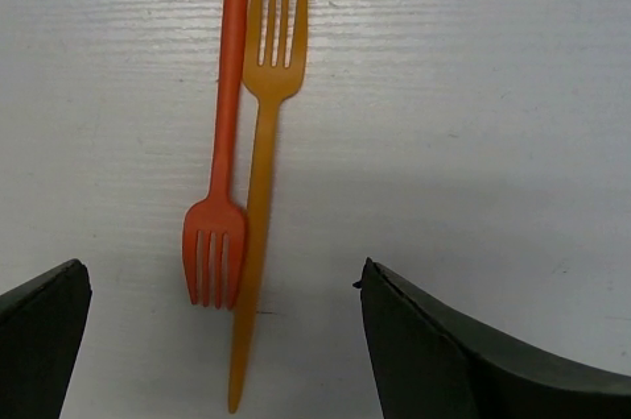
Camera distance of the orange utensil at 214,222?
19.4 centimetres
Measure the sideways offset of the orange utensil at 214,222 from the jaws.
left by 0.6 centimetres
